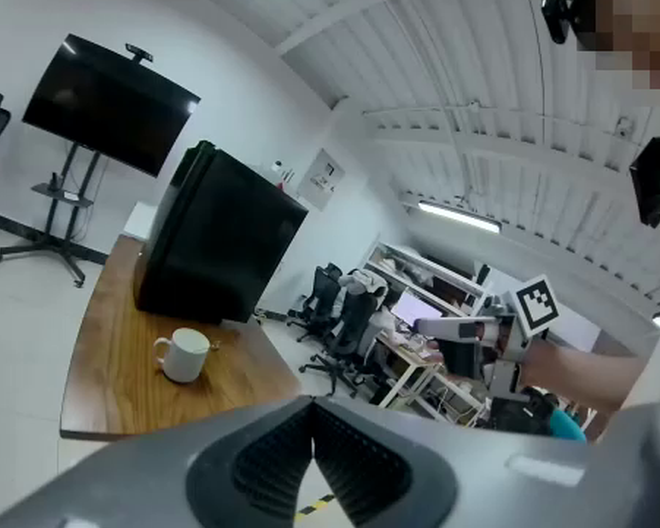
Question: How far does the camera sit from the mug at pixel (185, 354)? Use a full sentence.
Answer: Measured from the camera, the mug at pixel (185, 354) is 0.35m away.

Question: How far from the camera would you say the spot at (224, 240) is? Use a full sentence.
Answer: The camera sees the spot at (224, 240) at a depth of 0.58m.

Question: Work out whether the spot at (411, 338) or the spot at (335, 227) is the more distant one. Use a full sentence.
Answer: Between the spot at (411, 338) and the spot at (335, 227), the object deeper in the scene is the spot at (335, 227).

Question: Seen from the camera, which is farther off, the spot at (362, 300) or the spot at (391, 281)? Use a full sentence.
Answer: As for the spot at (362, 300) and the spot at (391, 281), the farther away is the spot at (391, 281).

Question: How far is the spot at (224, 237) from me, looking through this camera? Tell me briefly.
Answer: The camera depth at the spot at (224, 237) is 0.58m.

